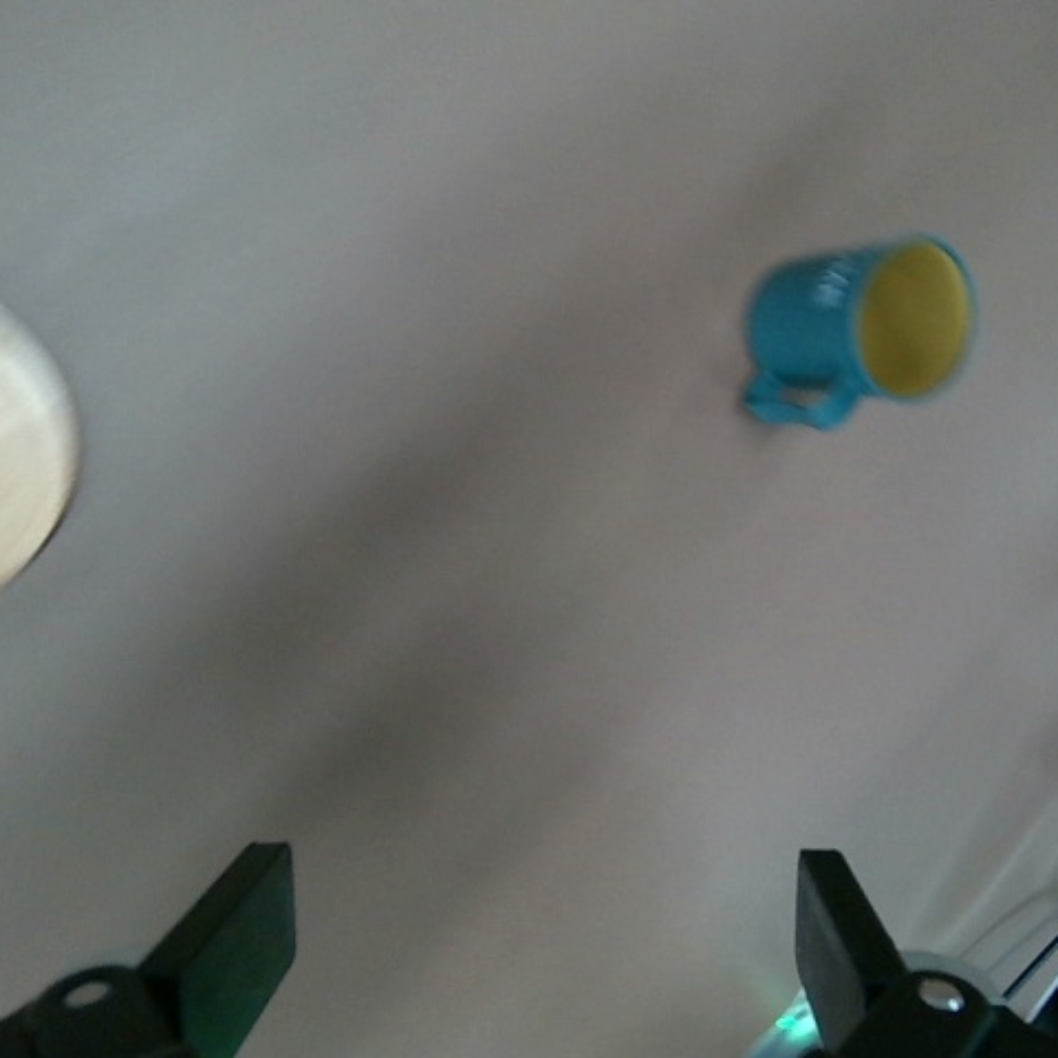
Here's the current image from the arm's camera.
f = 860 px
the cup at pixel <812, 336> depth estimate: 42.8 cm
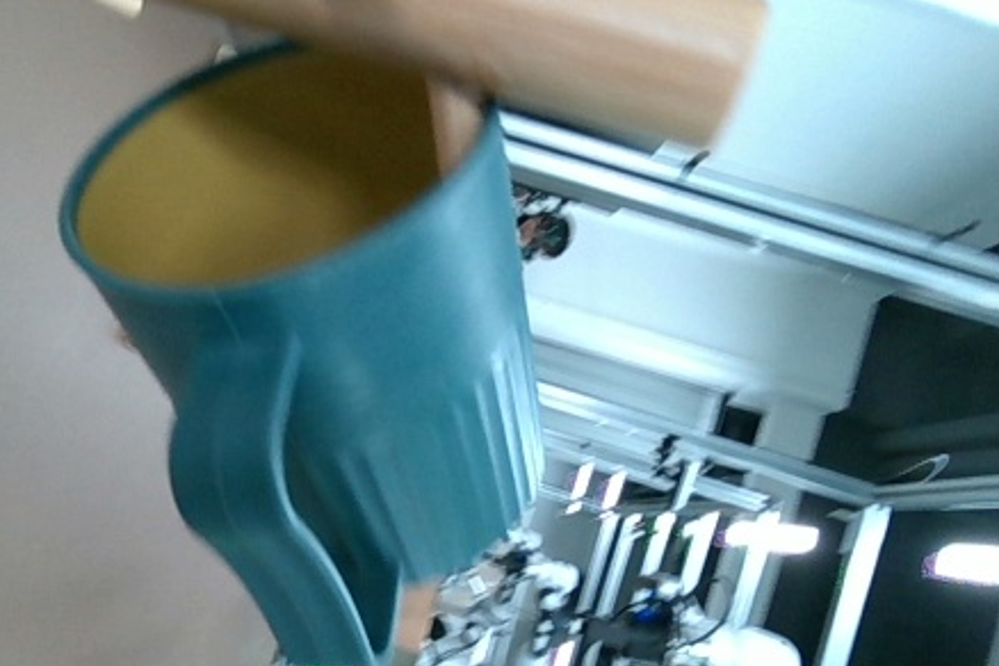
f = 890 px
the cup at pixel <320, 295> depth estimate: 14.5 cm
